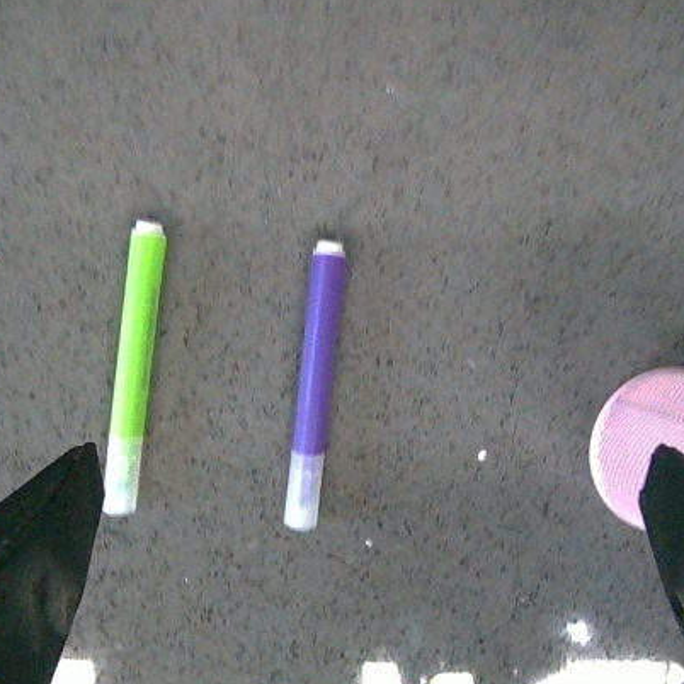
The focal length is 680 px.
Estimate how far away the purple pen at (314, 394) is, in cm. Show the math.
Real span ≈ 13.2 cm
Endpoints: (299, 530), (331, 242)
Apparent span = sqrt((331 - 299)^2 + (530 - 242)^2) = 290 px
Depth = focal length * real span / apparent span = 680 * 13.2 / 290 = 31.0 cm
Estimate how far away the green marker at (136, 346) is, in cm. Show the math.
Real span ≈ 13.1 cm
Endpoints: (118, 513), (150, 221)
Apparent span = sqrt((150 - 118)^2 + (513 - 221)^2) = 294 px
Depth = focal length * real span / apparent span = 680 * 13.1 / 294 = 30.3 cm
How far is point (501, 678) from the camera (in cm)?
32.5
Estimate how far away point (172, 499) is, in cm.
31.3
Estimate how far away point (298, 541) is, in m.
0.317
